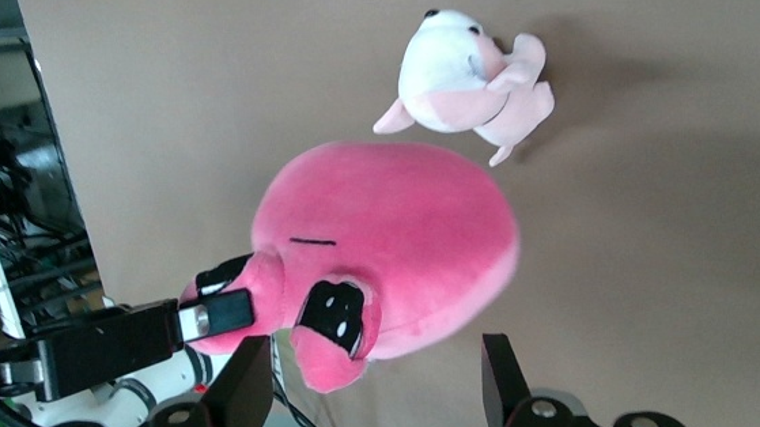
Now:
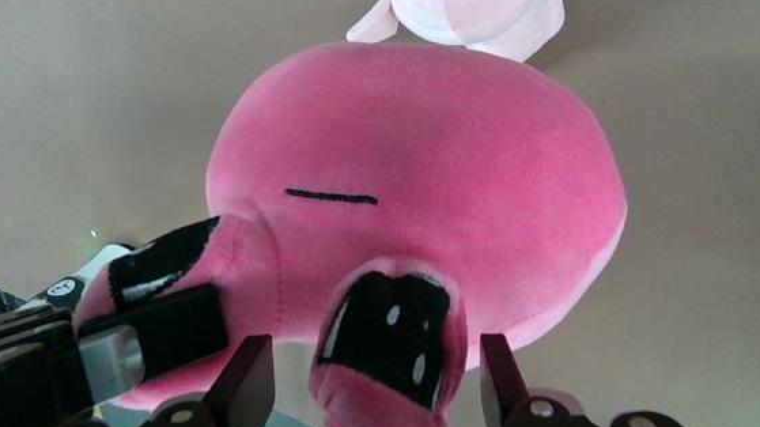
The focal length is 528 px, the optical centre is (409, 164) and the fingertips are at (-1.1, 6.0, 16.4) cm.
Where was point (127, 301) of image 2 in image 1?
[203, 293]
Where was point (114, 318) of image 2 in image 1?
[196, 301]
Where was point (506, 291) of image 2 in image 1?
[412, 295]
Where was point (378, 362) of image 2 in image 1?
[319, 324]
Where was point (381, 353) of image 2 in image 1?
[321, 320]
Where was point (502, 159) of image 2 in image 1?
[408, 217]
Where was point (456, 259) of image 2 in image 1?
[378, 275]
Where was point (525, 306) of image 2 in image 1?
[428, 304]
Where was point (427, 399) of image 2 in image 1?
[347, 345]
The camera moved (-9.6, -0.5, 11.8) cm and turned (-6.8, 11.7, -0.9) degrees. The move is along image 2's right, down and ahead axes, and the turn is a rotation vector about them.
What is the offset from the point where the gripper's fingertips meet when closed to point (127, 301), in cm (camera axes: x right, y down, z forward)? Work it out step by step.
In image 1: (203, 293)
Lens distortion: small
Corrected for the turn = (203, 293) rotated by (6.8, -11.7, 0.9) degrees = (71, 234)
Parallax in y = 234 - 301 = -67 px
Pixels from centre = 234 - 164 = 70 px
Depth = (focal length * move down - pixels from centre * move ahead) / parallax = (528 * (-0.5) - 70 * 11.8) / (-67) = (-264 - 826) / (-67) = -1090 / (-67) = 16.3 cm
Right of the camera = (x - centre x) * depth / focal length = (127 - 409) * 16.3 / 528 = -8.7 cm
Down from the camera = (y - centre y) * depth / focal length = (301 - 164) * 16.3 / 528 = 4.2 cm
Offset = (right, down, depth) - fingertips = (-8.7, 4.2, 16.3) - (-1.1, 6.0, 16.4) = (-7.6, -1.8, -0.1) cm
If I closed now, would that point be between the fingertips? no
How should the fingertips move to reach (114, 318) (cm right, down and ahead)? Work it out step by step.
In image 1: (196, 301)
Lens distortion: small
Corrected for the turn = (196, 301) rotated by (6.8, -11.7, 0.9) degrees = (63, 243)
Parallax in y = 243 - 318 = -75 px
Pixels from centre = 243 - 164 = 79 px
Depth = (focal length * move down - pixels from centre * move ahead) / parallax = (528 * (-0.5) - 79 * 11.8) / (-75) = (-264 - 932.2) / (-75) = -1196.2 / (-75) = 15.9 cm
Right of the camera = (x - centre x) * depth / focal length = (114 - 409) * 15.9 / 528 = -8.9 cm
Down from the camera = (y - centre y) * depth / focal length = (318 - 164) * 15.9 / 528 = 4.6 cm
Offset = (right, down, depth) - fingertips = (-8.9, 4.6, 15.9) - (-1.1, 6.0, 16.4) = (-7.8, -1.4, -0.5) cm
If I closed now, would that point be between the fingertips? no
